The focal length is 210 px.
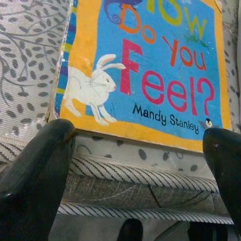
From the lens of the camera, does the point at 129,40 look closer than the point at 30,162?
No

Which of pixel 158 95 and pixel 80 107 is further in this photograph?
pixel 158 95

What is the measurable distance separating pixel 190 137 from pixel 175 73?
0.160ft

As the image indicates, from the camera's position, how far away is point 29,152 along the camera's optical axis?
0.07m

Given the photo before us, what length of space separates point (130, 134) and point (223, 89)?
11.1cm

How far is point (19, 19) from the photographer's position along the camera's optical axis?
12.3 centimetres

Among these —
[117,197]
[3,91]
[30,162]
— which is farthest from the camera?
[117,197]

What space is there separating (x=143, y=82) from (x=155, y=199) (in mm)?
79

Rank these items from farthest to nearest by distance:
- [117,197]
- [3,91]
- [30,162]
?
[117,197]
[3,91]
[30,162]

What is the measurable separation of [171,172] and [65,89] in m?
0.09

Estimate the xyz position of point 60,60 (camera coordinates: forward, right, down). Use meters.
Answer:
(0.117, -0.033, -0.033)

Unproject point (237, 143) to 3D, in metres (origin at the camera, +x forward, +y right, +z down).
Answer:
(0.075, 0.044, 0.009)

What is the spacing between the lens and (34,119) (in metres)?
0.11

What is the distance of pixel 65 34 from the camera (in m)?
0.12

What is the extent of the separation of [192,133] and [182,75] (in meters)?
0.05

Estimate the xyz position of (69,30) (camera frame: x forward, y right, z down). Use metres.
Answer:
(0.123, -0.030, -0.053)

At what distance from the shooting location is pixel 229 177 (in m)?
0.08

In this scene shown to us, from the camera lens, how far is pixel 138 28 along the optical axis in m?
0.14

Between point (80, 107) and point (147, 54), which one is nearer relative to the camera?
point (80, 107)

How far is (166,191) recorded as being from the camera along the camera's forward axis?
13.6cm

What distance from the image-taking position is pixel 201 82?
168 millimetres

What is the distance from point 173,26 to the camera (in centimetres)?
16.6

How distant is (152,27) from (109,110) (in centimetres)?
7.8
